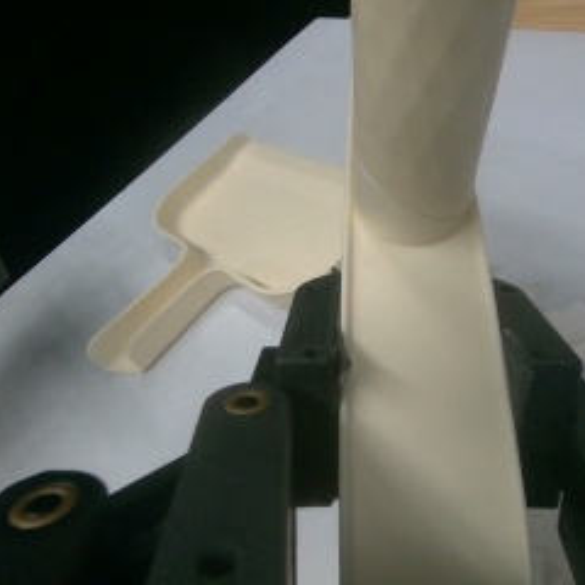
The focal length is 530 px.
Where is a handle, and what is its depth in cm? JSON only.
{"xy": [140, 335], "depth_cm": 28.9}
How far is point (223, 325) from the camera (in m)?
0.30
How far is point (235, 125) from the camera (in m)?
0.44
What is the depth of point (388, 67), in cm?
7.5
